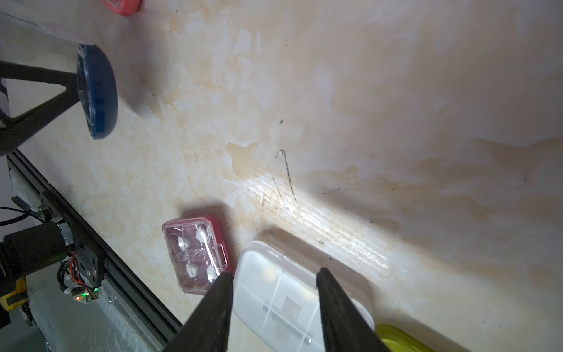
If a loop walks image rows from top to bottom, which of the white pillbox located at column 274, row 307 or the maroon pillbox located at column 195, row 253 does it hit last?
a. the white pillbox b. the maroon pillbox
Answer: a
Should a stitched panorama frame go on the left or right edge to reveal more space on the side of the gripper opposite the maroon pillbox located at column 195, row 253?
a. right b. left
Answer: a
